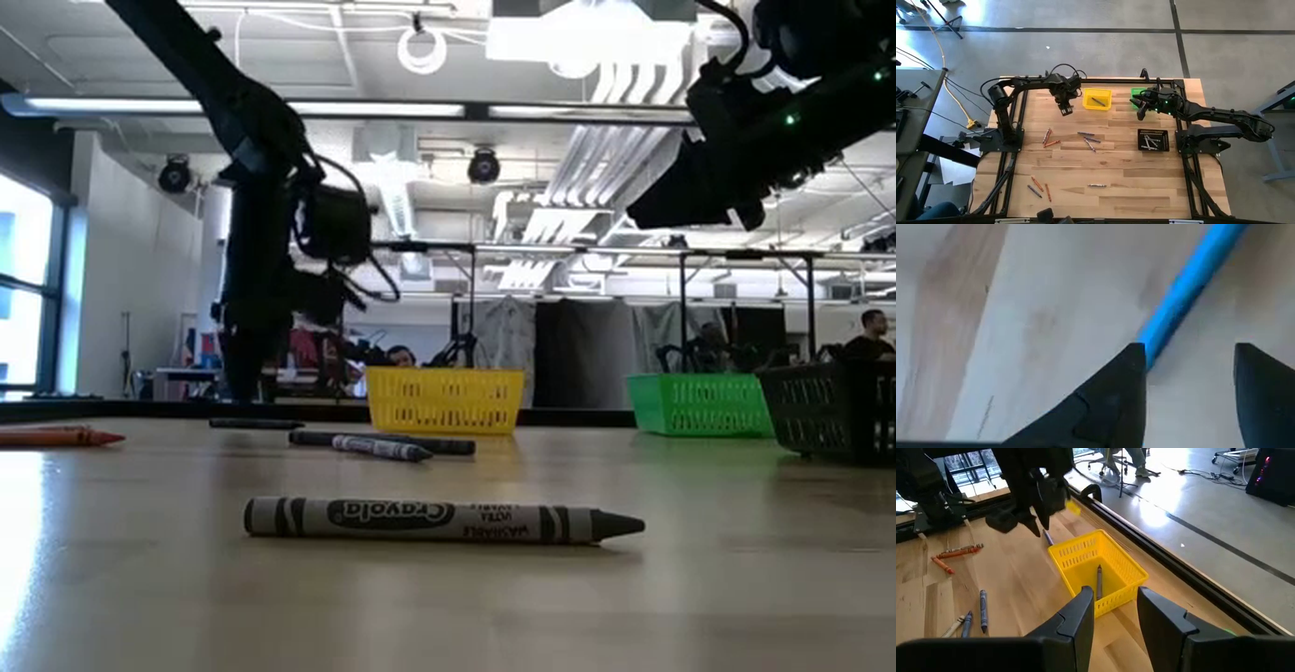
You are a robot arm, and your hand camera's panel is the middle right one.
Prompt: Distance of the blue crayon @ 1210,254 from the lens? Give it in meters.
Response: Maybe 0.107m.

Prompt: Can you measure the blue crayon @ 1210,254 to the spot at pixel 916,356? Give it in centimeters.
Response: My estimate is 10.8cm.

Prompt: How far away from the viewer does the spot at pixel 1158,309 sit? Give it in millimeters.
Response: The spot at pixel 1158,309 sits about 121mm away.

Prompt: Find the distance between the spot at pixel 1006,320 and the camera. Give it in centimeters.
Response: Approximately 13.7cm.

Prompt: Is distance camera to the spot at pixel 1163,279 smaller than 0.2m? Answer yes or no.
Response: Yes.

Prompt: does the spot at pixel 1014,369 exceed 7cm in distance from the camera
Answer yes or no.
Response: Yes.

